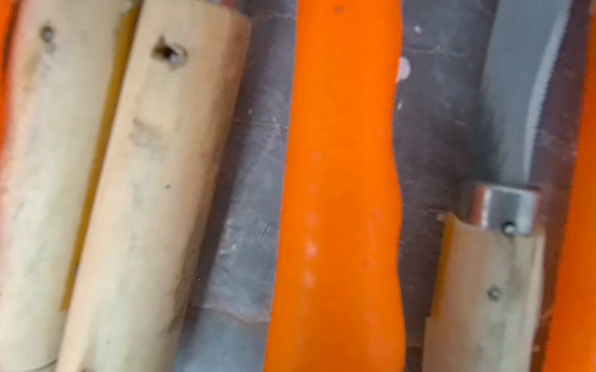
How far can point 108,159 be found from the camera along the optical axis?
0.089 meters

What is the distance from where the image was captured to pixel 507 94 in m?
0.091

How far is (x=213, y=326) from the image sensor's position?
11.9 centimetres

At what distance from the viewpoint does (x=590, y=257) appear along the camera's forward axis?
0.094 meters

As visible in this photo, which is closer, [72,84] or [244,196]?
[72,84]

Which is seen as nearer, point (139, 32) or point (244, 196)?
point (139, 32)

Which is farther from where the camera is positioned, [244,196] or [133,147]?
[244,196]

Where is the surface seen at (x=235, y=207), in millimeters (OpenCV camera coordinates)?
(-15, 5, 110)

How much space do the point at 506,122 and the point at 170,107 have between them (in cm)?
6.9

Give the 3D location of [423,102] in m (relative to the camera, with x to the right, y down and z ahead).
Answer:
(0.029, -0.018, 0.100)

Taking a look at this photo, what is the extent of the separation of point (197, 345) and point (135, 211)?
47mm

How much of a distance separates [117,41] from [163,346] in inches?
2.30

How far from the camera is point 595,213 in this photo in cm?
9.2

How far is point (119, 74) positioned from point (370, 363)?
0.228ft

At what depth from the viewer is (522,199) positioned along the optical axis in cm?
8.8

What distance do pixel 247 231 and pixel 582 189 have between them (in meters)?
0.077

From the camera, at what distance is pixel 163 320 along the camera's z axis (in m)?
0.095

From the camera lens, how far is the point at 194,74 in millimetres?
83

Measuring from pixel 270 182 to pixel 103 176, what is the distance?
3.6cm

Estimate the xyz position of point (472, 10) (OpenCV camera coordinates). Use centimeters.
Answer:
(3.9, -3.6, 9.4)

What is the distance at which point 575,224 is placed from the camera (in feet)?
0.312
